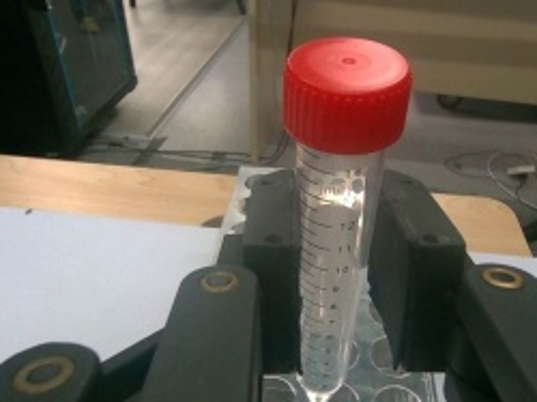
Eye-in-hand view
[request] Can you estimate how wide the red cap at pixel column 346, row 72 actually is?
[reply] 0.019 metres
